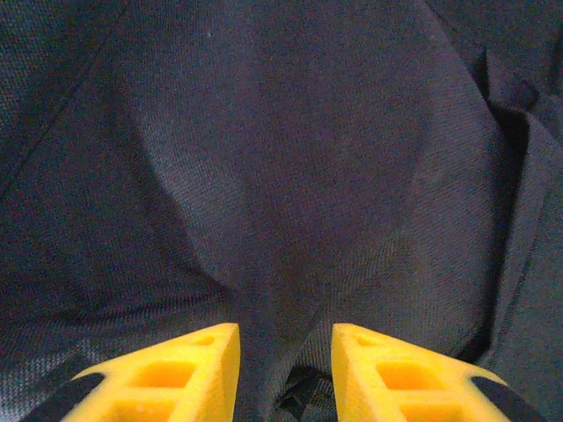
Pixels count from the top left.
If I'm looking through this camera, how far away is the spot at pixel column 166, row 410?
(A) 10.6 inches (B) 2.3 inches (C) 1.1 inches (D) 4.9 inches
B
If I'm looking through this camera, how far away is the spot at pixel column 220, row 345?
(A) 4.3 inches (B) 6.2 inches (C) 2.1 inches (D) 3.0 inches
D
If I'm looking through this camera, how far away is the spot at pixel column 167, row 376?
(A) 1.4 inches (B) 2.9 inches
B
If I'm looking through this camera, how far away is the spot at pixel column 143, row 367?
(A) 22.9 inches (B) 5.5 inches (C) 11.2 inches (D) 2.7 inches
D
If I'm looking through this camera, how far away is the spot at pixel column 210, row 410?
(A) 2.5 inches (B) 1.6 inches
A
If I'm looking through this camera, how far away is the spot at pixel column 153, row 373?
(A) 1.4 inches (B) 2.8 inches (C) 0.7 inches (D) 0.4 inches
B
